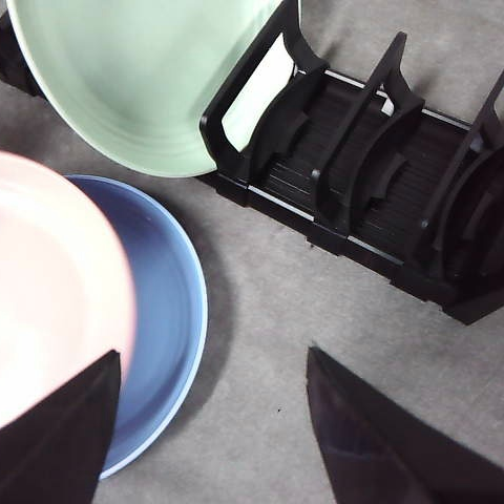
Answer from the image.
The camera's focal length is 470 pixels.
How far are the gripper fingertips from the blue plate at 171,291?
around 7.4 inches
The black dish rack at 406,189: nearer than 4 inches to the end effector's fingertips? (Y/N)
N
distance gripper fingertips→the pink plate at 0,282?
around 7.5 inches
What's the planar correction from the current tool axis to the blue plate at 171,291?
left: 1.0 inches, down: 2.6 inches
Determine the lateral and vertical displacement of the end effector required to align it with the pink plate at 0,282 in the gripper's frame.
left: 4.7 inches, down: 1.7 inches
